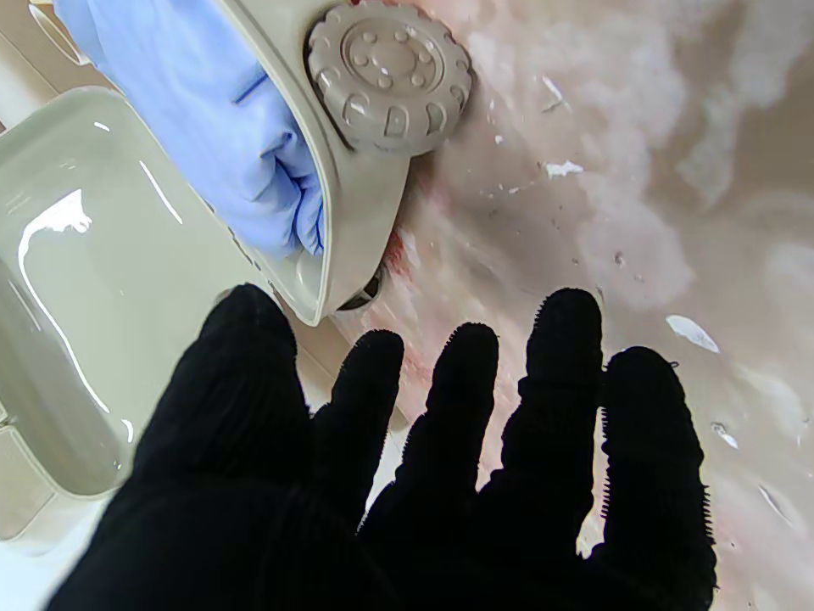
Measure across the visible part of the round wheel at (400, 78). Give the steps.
Actual size ~ 5.7 cm
Edge pixels: (306, 67), (472, 88)
Apparent size = sqrt((472 - 306)**2 + (88 - 67)**2) = 167 px
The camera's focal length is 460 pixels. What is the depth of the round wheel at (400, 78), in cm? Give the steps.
Depth = focal length * actual size / apparent size = 460 * 5.7 / 167 = 15.7 cm
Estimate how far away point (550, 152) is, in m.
0.160
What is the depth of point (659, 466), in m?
0.094
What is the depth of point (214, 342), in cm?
7.6
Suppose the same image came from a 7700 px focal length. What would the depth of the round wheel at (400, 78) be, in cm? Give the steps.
Depth = focal length * actual size / apparent size = 7700 * 5.7 / 167 = 262.8 cm
